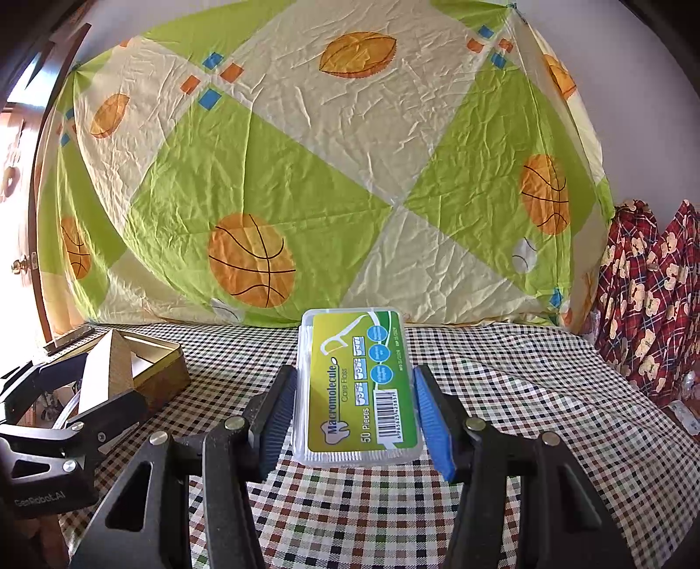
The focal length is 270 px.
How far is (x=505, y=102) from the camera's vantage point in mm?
338

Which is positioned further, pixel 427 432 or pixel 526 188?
pixel 526 188

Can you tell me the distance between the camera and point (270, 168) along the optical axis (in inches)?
14.54

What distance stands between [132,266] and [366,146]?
1.680ft

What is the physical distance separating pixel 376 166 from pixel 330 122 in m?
0.104

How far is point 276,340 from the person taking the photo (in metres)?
0.421

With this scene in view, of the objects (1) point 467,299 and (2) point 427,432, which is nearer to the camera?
(2) point 427,432

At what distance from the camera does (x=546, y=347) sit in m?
0.346

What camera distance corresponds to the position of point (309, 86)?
333 mm

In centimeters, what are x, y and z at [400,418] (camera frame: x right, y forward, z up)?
(1.8, 9.7, -4.5)

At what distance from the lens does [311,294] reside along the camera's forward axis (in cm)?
42.8

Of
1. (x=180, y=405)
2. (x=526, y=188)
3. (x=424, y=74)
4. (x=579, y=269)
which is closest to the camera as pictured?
(x=180, y=405)

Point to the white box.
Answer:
(107, 368)

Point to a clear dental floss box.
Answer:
(361, 390)

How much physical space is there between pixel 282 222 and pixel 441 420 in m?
0.381

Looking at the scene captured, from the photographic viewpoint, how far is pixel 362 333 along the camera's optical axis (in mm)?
125

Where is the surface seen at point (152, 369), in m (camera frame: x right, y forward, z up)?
(-0.218, 0.225, -0.073)

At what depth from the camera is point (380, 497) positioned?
0.158 metres

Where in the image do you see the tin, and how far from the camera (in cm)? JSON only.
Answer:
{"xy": [164, 363], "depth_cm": 24.7}

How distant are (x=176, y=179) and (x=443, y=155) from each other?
45.4 cm
